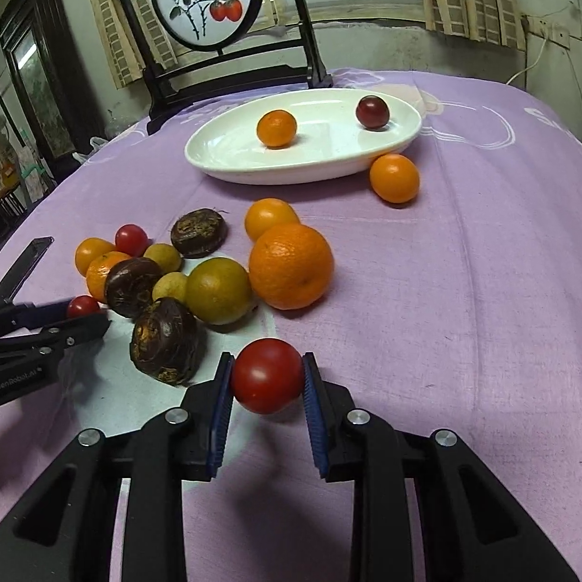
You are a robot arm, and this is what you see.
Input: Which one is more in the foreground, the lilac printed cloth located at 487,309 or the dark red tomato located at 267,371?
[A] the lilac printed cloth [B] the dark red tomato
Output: [B]
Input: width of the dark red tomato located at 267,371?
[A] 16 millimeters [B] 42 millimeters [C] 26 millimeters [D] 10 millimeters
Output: [C]
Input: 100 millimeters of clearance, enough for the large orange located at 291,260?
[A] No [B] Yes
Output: [B]
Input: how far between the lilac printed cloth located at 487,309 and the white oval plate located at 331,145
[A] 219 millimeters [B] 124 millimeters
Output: [A]
